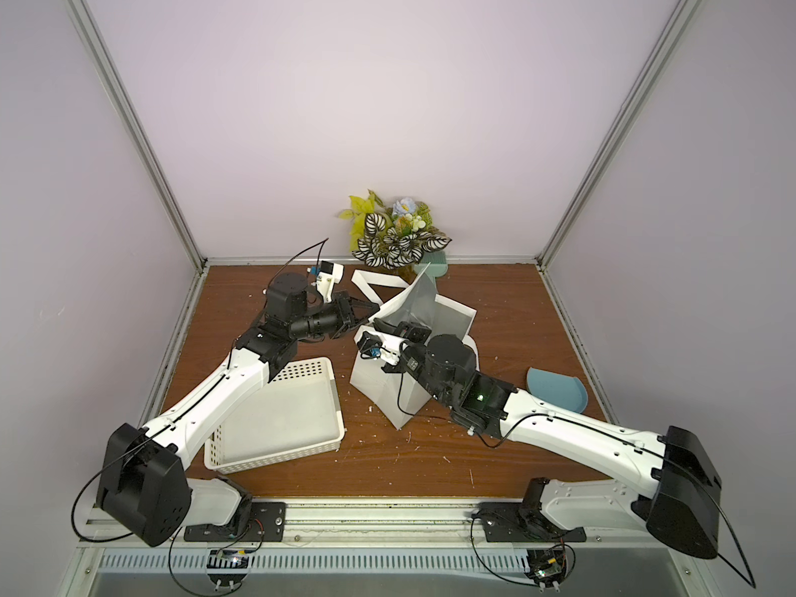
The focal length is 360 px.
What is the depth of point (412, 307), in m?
0.948
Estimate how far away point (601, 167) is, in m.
0.961
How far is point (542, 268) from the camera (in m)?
1.249
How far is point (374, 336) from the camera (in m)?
0.606
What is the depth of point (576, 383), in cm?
94.0
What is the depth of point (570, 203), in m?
1.073
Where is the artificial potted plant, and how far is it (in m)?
(396, 236), 0.947 m
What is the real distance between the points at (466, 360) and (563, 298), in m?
0.845
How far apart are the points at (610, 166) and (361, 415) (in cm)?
91.8
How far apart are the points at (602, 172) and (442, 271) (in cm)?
50.5
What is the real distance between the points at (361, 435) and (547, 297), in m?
0.729
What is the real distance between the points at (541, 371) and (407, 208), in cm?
56.0
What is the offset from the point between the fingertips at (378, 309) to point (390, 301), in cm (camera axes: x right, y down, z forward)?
2.5, -1.5, 2.1
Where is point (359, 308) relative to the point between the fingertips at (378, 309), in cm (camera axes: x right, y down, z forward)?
-3.8, -0.3, -0.6
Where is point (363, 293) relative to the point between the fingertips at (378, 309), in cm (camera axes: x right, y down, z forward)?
-3.0, -3.2, 3.0
